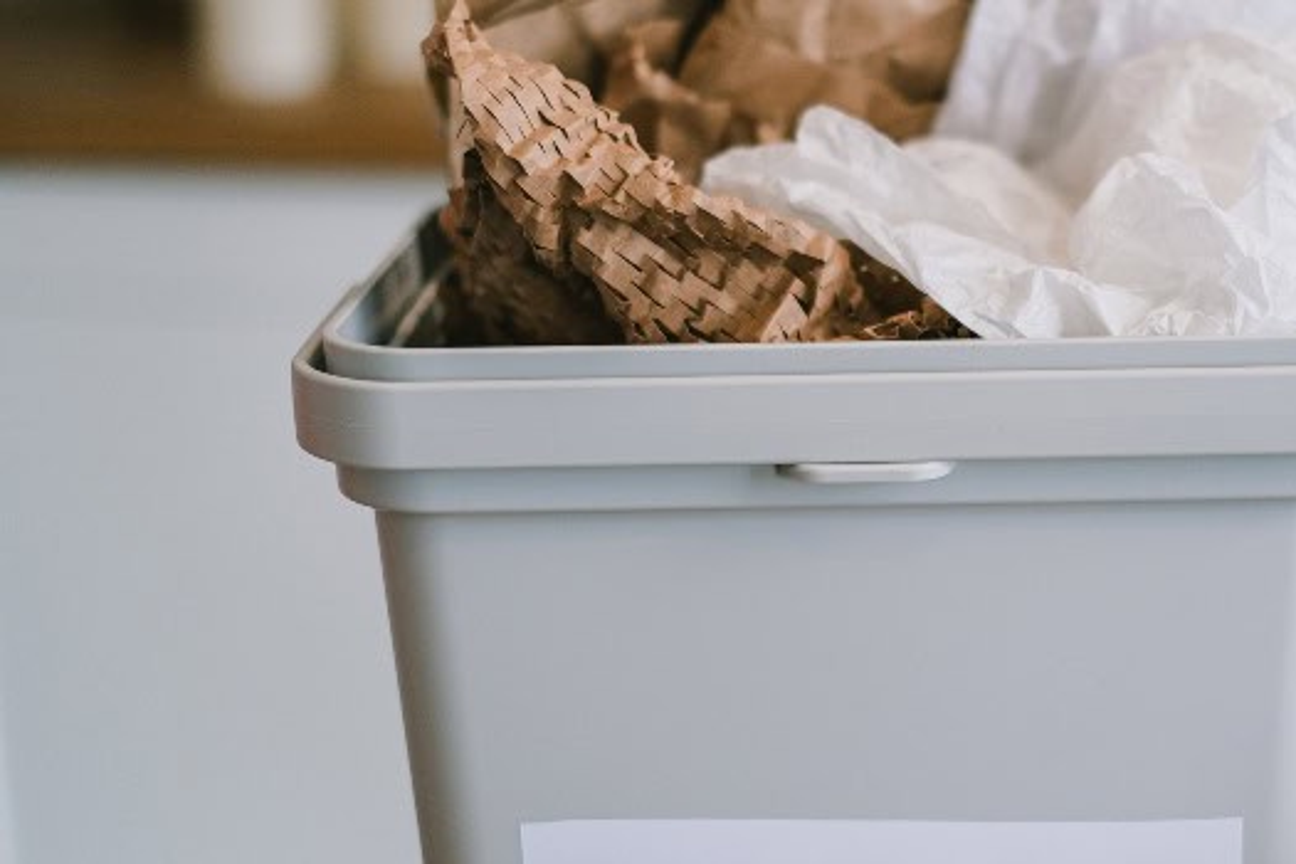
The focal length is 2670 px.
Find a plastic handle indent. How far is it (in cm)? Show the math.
Position in the image: (865, 472)
Opposite edges: (778, 472), (956, 465)
Apparent size = sqrt((956 - 778)**2 + (472 - 465)**2) = 178 px
Physical size ~ 4.6 cm
Depth = focal length * physical size / apparent size = 2670 * 4.6 / 178 = 69.0 cm
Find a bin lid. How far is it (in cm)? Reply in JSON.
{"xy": [857, 415], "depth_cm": 68.6}
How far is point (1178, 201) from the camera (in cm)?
71.7
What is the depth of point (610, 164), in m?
0.708
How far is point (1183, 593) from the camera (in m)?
0.720
